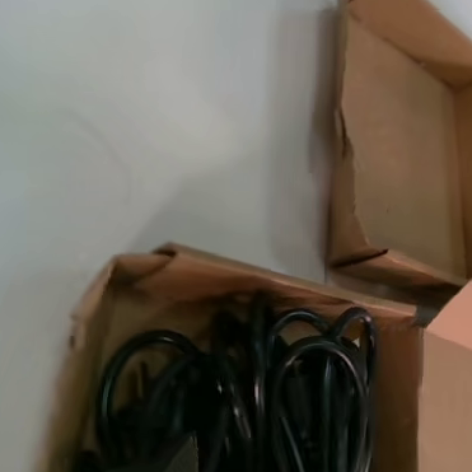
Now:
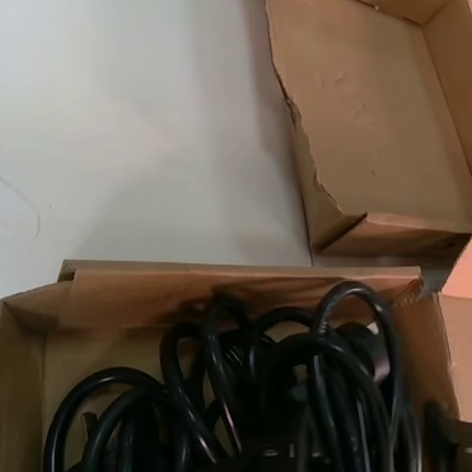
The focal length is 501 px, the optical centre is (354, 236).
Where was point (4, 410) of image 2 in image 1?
[90, 343]
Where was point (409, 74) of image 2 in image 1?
[435, 131]
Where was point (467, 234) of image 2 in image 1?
[457, 286]
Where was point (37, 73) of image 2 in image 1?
[148, 60]
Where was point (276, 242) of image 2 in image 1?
[302, 252]
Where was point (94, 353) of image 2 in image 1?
[149, 311]
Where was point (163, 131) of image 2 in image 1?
[234, 135]
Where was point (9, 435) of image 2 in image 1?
[87, 364]
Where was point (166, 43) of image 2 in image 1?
[251, 58]
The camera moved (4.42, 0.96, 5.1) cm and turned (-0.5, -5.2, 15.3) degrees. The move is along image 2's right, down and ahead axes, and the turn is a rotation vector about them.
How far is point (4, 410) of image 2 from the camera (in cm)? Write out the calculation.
Same point in image 1: (90, 343)
Lens distortion: too large to triangulate
Depth ≈ 17.4 cm
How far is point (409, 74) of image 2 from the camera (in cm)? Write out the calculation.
Same point in image 1: (435, 131)
Lens distortion: small
With the camera's turn undone = (435, 131) rotated by (0.5, 5.2, -15.3) degrees = (450, 101)
Disparity in x = 450 - 409 = 41 px
Pixels from centre = 450 - 354 = 96 px
Depth = (focal length · move right - pixels from centre · move ahead) / disparity = (501 · 4.42 - 96 · 5.1) / 41 = (2214.42 - 489.6) / 41 = 1724.82 / 41 = 42.1 cm
